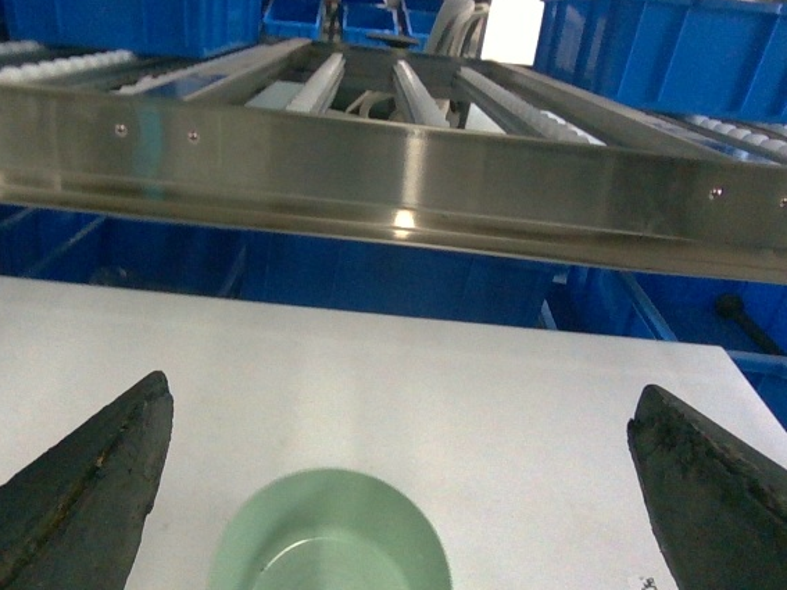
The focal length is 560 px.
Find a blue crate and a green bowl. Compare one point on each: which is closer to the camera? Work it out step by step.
Blue crate: at (668, 52), depth ≈ 84.5 cm
Green bowl: at (322, 528), depth ≈ 33.7 cm
Compare the depths: 33.7 < 84.5
Closer: green bowl
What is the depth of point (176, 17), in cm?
83.8
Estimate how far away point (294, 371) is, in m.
0.456
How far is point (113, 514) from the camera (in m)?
0.082
